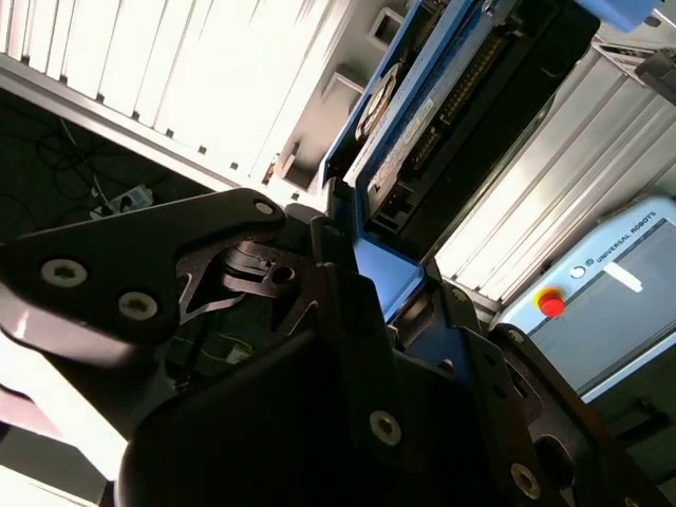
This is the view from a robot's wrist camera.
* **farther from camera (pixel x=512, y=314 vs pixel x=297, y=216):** pixel x=512, y=314
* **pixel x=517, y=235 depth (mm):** 530
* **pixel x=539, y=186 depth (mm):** 497
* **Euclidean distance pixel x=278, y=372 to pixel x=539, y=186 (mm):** 502
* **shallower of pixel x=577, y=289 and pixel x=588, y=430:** pixel x=588, y=430
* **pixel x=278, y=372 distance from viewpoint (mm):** 74
